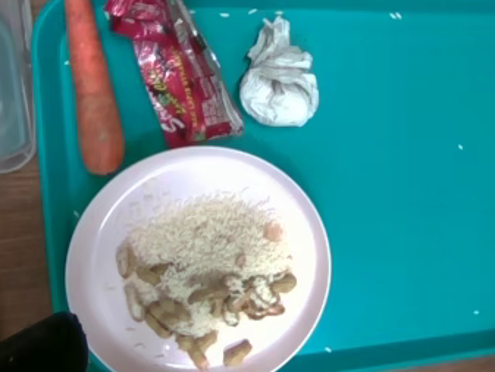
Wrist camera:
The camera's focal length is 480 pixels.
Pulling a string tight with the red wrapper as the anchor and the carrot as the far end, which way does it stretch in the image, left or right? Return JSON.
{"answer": "left"}
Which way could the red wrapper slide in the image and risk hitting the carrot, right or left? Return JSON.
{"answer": "left"}
